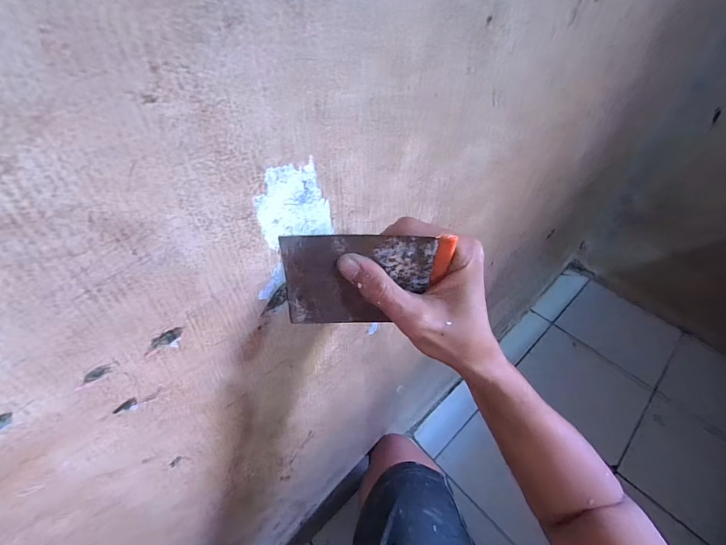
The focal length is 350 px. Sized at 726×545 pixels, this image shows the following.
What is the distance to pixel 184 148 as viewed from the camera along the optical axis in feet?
0.455

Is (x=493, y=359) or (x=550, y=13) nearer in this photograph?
(x=493, y=359)

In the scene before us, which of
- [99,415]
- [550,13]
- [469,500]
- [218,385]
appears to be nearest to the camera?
[99,415]

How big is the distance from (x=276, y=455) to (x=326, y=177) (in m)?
0.308

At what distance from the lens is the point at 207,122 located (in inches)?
5.51

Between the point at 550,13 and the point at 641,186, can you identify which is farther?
the point at 641,186

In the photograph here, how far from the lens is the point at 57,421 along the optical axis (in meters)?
0.165

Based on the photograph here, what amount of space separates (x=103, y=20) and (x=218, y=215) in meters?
0.079

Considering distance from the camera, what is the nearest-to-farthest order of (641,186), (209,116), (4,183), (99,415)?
1. (4,183)
2. (209,116)
3. (99,415)
4. (641,186)

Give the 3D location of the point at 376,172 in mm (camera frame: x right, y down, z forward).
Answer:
(9, -65, 233)

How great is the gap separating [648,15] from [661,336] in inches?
40.66

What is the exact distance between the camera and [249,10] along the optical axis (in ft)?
0.424

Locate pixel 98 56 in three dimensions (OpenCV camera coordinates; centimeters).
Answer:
(-7.9, -6.5, 10.6)

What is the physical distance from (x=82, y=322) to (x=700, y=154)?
1414 millimetres

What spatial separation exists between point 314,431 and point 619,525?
0.948 ft

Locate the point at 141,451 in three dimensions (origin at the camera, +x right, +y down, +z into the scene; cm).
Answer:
(-13.7, 11.1, 21.9)

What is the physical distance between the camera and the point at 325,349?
321 mm

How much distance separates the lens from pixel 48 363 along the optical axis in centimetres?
14.6

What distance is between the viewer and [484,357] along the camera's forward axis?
23.5 cm

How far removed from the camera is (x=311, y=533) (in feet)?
2.336

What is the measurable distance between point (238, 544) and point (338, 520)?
33.9cm

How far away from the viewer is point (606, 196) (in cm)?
116.7

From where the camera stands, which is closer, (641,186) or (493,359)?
(493,359)
